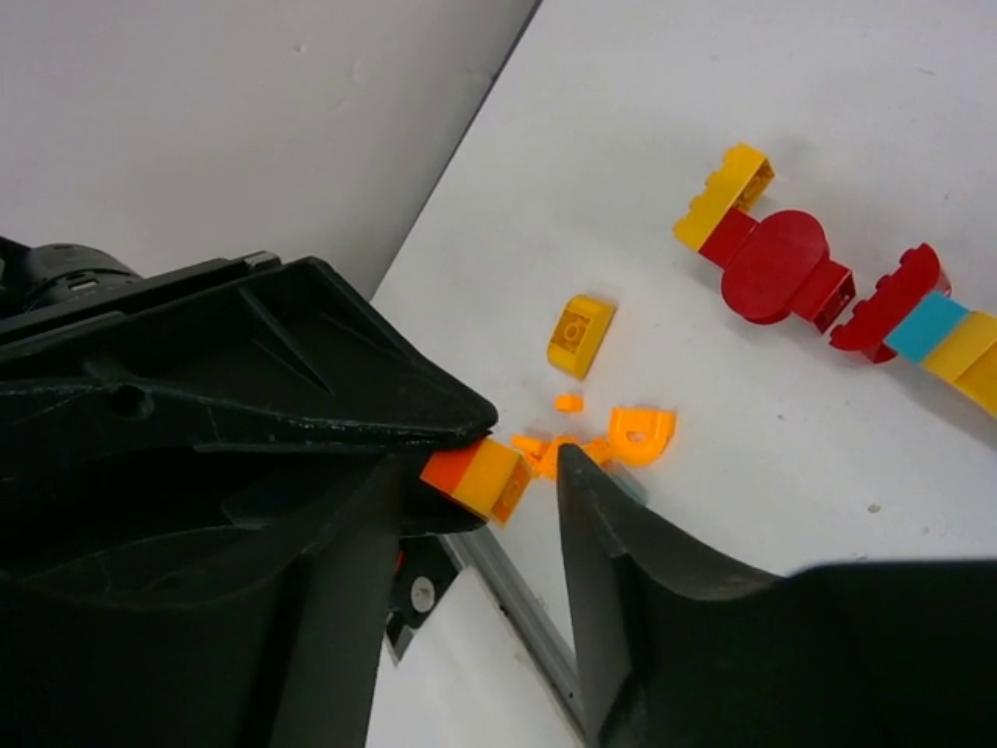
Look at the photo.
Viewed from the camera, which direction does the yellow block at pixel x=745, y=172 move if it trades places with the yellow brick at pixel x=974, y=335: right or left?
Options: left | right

right

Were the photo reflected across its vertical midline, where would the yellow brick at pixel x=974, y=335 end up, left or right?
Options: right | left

left

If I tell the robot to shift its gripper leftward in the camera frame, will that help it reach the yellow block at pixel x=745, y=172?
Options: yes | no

no

